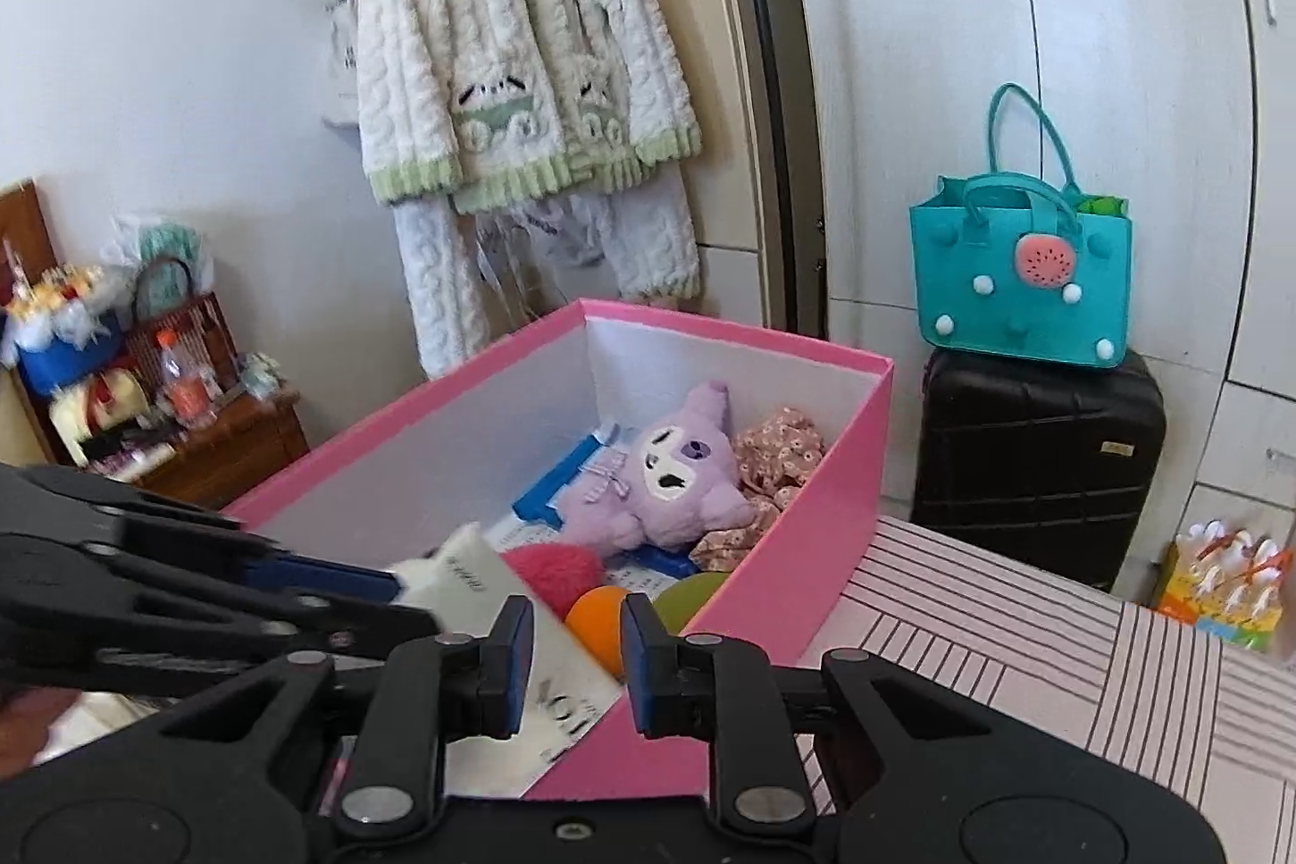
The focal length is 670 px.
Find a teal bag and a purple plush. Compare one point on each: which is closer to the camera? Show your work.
Teal bag: at (1020, 264), depth: about 63.7 cm
Purple plush: at (668, 490), depth: about 32.6 cm
Depths: 32.6 < 63.7
Answer: purple plush
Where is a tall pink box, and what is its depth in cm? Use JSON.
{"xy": [449, 454], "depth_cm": 36.4}
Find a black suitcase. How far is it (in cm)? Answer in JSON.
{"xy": [1035, 458], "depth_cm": 71.1}
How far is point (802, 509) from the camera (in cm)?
22.8
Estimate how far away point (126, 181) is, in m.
1.03
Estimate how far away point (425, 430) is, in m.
0.35
